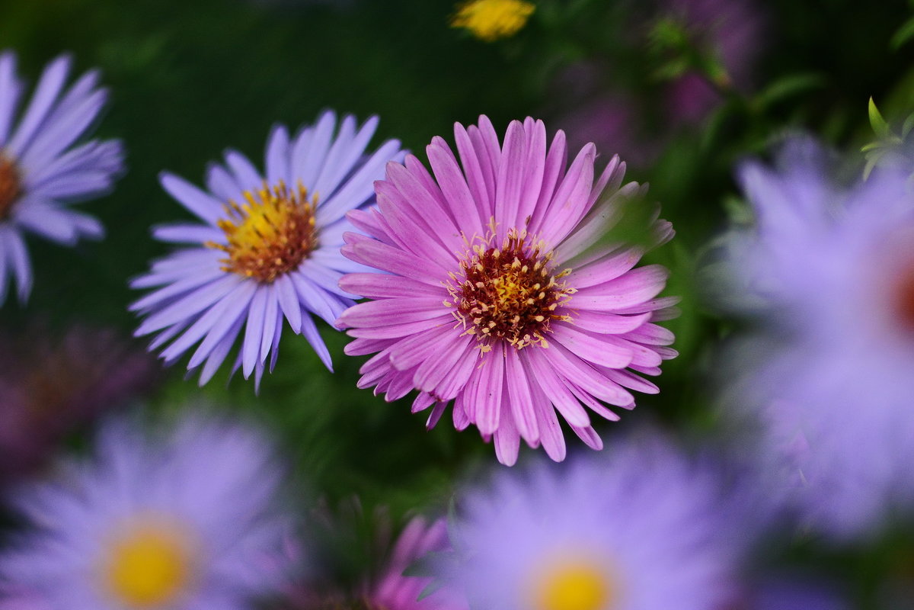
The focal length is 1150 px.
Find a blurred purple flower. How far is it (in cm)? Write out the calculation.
Pixel: (261, 248)
Endpoints: (165, 361), (374, 117)
Apparent size = √((374 − 165)² + (361 − 117)²) = 321 px
Actual size ≈ 3.7 cm
Distance = focal length × actual size / apparent size = 1150 × 3.7 / 321 = 13.3 cm
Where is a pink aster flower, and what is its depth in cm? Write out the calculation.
Pixel: (507, 289)
Endpoints: (387, 168), (625, 407)
Apparent size = √((625 − 387)² + (407 − 168)²) = 337 px
Actual size ≈ 3.4 cm
Distance = focal length × actual size / apparent size = 1150 × 3.4 / 337 = 11.6 cm
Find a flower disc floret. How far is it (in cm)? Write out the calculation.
Pixel: (509, 293)
Endpoints: (454, 301), (572, 288)
Apparent size = √((572 − 454)² + (301 − 288)²) = 119 px
Actual size ≈ 1.3 cm
Distance = focal length × actual size / apparent size = 1150 × 1.3 / 119 = 12.6 cm
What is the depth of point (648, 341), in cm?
11.2
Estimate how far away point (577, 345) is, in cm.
11.8
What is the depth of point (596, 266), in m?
0.117
